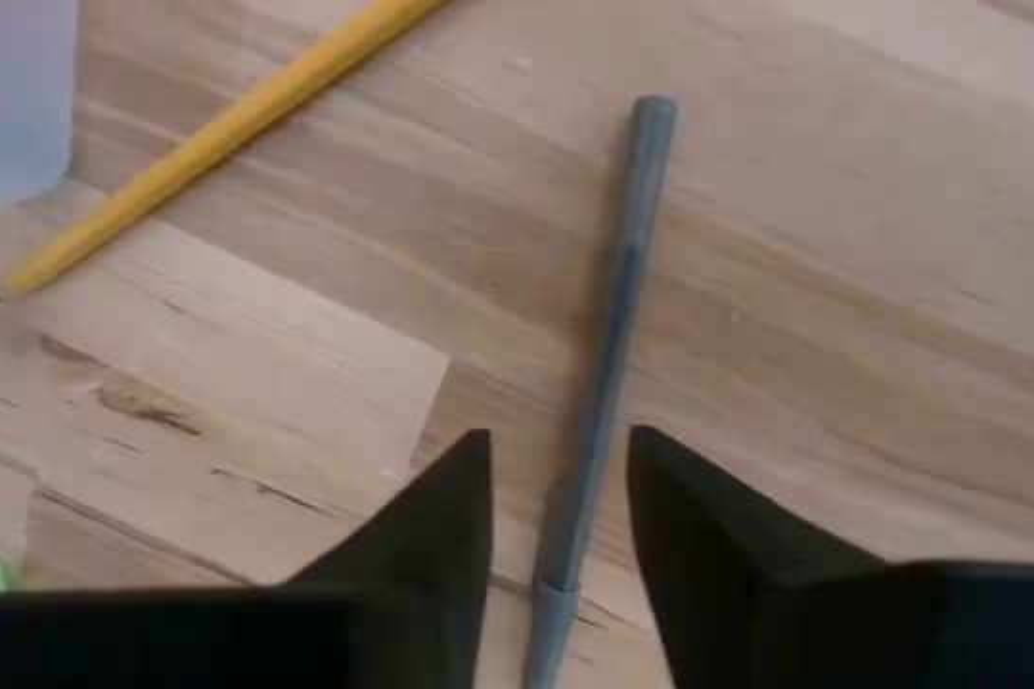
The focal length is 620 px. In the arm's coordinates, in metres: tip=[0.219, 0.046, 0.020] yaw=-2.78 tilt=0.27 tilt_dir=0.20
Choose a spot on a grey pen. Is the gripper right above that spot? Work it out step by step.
Grey pen: at (604, 335)
Going straight down, the gripper lands at: (584, 389)
Gap right in the picture: about 0.004 m
Gap up in the picture: about 0.013 m
Picture right, in the arm's axes = (cos(yaw), sin(yaw)) = (cos(-2.78), sin(-2.78)) = (-0.935, -0.354)
Picture up, in the arm's axes = (-sin(yaw), cos(yaw)) = (0.354, -0.935)
Move = gap right * picture right + gap up * picture up = 0.004 * (-0.935, -0.354) + 0.013 * (0.354, -0.935) = (0.001, -0.014) m
New position = tip + move = (0.219, 0.046) + (0.001, -0.014) = (0.220, 0.032) m
Length of the move = sqrt(0.001^2 + (-0.014)^2) = 0.014 m
Lined up (within 0.02 m)? 0.014 < 0.02, so yes
